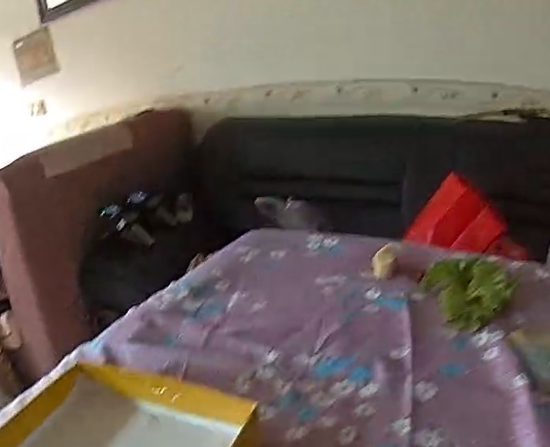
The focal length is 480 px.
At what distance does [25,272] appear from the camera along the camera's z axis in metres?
1.376

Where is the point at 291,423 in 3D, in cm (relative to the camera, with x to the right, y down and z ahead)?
(2.0, 18.8, 43.2)

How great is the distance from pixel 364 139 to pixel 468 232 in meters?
0.601

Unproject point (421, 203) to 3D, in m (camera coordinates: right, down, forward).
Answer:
(0.467, -0.085, 1.503)

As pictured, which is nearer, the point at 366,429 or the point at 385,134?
the point at 366,429

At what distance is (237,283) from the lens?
72.3 cm

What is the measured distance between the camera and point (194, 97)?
2081 millimetres

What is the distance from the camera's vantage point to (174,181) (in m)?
1.955

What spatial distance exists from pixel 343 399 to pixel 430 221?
2.849 feet

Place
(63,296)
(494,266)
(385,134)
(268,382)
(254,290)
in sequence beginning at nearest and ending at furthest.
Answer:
1. (268,382)
2. (494,266)
3. (254,290)
4. (63,296)
5. (385,134)

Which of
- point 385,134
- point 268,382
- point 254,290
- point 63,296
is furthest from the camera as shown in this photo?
point 385,134

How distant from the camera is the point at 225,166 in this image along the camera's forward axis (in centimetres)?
183.5

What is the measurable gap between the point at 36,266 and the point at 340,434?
4.153 ft

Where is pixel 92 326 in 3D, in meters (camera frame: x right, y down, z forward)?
(-0.642, 0.351, 1.585)

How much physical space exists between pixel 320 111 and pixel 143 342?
147.3 centimetres

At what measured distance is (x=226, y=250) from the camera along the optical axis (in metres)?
0.865

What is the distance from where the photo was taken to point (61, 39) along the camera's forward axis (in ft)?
7.334

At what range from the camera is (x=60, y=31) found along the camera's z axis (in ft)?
7.269

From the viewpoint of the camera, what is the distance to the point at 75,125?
2.419 meters

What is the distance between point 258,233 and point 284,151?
88.2 cm

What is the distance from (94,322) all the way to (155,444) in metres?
1.281

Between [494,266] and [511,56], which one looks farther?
[511,56]

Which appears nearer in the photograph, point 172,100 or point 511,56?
point 511,56
